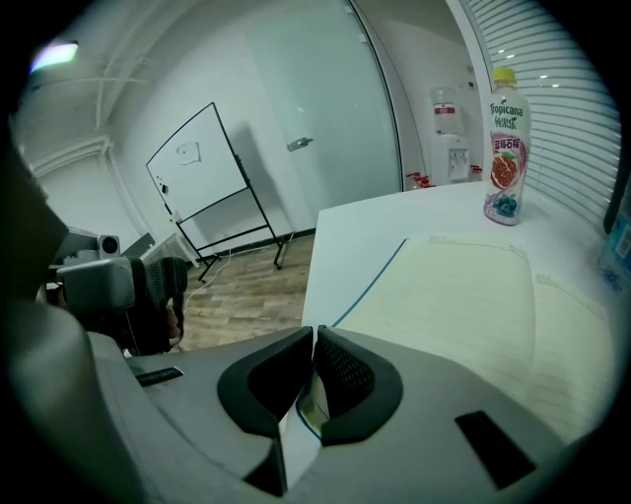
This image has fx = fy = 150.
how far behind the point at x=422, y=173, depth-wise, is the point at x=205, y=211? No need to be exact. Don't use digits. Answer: Thirty-five centimetres.
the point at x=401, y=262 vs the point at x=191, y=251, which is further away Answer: The point at x=191, y=251.
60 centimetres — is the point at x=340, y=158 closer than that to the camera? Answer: No.
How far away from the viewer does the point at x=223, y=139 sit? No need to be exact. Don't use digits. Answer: One hundred one centimetres.
